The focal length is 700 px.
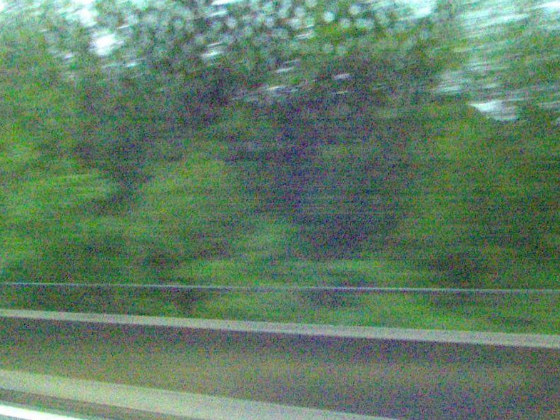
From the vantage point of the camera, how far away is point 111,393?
7.59 m

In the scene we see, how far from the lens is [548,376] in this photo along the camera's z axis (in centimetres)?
525

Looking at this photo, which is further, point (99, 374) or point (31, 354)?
point (31, 354)

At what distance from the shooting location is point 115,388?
25.8 feet

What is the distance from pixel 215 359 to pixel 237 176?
16530 millimetres

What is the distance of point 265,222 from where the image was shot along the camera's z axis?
18.5 meters

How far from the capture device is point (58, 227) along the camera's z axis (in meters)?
18.5

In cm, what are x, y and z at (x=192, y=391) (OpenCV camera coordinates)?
(-92, 186, 744)

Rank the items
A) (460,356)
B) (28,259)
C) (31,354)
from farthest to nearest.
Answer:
1. (28,259)
2. (31,354)
3. (460,356)

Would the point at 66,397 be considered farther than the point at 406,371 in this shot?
Yes

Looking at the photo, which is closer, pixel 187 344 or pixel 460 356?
pixel 460 356

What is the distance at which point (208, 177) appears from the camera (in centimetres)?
1840

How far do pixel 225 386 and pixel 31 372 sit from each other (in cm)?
324

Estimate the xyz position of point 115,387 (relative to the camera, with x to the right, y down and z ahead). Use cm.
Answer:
(-186, 195, 798)

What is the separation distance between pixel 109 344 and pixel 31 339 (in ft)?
4.85

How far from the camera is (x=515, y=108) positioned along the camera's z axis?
14.2m

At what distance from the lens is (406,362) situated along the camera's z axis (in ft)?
19.6

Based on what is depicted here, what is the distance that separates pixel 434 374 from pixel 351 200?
14086mm

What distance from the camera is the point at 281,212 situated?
22044 mm

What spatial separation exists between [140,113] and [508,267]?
1831cm

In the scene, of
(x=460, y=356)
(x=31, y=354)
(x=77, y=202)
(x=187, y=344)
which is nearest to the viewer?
(x=460, y=356)

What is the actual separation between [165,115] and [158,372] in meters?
19.0

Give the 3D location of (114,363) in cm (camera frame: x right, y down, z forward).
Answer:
(-191, 171, 816)
